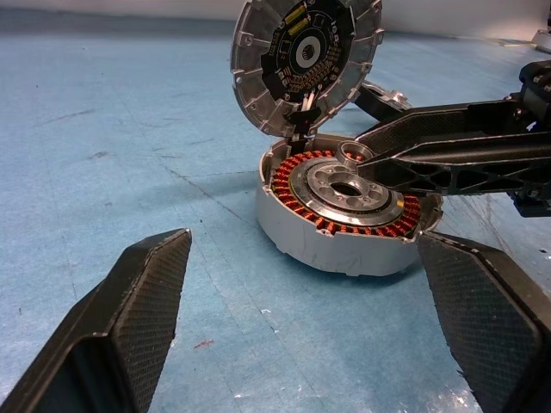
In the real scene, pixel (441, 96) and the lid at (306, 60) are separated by 13.5 inches, point to point.
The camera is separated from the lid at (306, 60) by 6.9 inches.
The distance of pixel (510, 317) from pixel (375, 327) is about 3.6 inches.
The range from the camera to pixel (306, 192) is 6.6 inches.
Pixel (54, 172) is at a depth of 8.0 inches.
